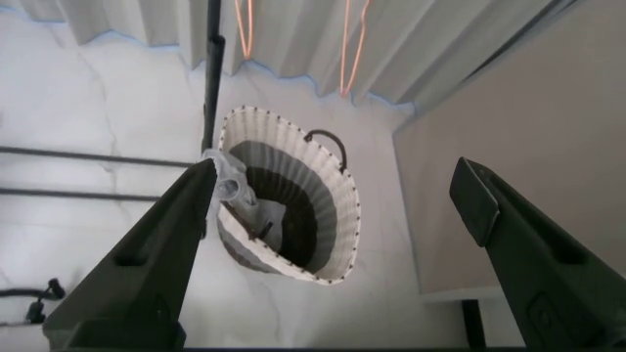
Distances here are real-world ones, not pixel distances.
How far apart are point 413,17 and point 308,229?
88.9cm

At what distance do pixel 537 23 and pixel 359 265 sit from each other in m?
1.167

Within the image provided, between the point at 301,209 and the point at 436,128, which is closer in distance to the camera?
the point at 301,209

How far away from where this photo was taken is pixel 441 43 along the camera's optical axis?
134.4 cm

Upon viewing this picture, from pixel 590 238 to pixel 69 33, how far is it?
1.920 m

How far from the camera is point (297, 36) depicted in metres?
1.298

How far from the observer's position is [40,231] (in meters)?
0.990

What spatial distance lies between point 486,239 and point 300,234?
1.025 m

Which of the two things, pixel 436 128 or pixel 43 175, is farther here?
pixel 436 128

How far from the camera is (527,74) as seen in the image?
40.94 inches

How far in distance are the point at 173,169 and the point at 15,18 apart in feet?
2.832

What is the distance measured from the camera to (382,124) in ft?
5.413

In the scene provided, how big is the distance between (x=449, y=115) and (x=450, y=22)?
1.201 ft

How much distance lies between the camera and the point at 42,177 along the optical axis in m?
1.051

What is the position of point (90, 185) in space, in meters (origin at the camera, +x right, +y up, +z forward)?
(-0.756, -0.038, 1.087)

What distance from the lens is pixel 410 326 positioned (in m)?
1.266

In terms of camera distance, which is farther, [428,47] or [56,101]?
[428,47]

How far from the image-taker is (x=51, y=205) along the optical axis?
3.366 feet

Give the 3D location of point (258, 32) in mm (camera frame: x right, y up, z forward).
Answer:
(-209, 582, 1301)

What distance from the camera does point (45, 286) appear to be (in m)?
0.940

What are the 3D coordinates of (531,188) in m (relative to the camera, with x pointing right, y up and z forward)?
(0.693, -0.043, 0.978)
